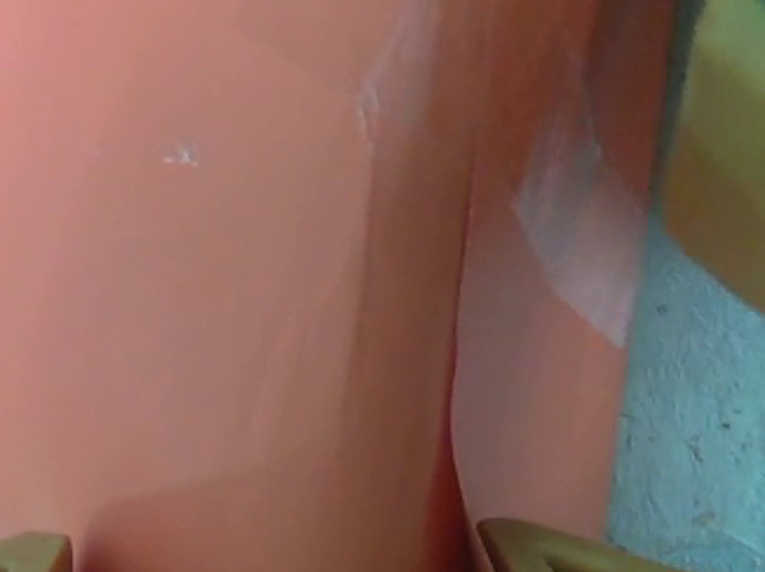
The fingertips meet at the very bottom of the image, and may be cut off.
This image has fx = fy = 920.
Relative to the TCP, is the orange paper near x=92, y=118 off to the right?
no
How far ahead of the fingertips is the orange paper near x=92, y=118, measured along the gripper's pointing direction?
0.023 m
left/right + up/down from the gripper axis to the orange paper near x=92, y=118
left: 0.019 m, then up: 0.040 m
